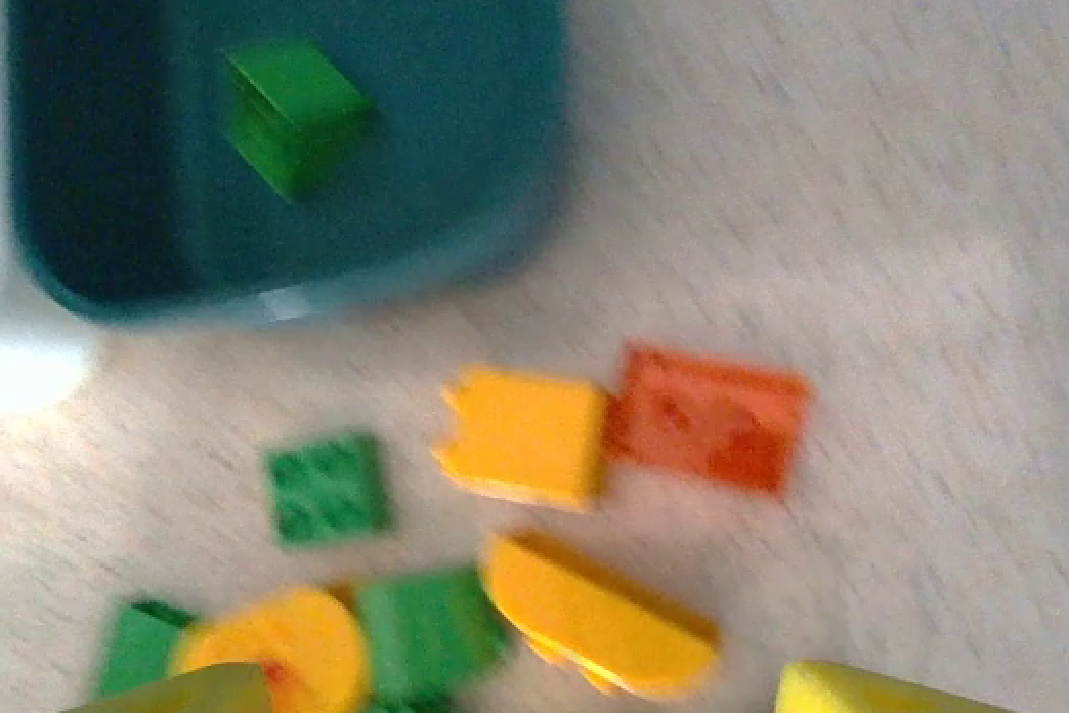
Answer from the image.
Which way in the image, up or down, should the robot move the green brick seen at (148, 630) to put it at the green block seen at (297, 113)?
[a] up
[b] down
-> [a] up
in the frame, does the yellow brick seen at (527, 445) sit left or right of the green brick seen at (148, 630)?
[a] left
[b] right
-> [b] right
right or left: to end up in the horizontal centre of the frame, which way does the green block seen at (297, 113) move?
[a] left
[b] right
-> [b] right
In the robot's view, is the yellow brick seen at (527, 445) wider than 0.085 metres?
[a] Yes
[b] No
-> [b] No
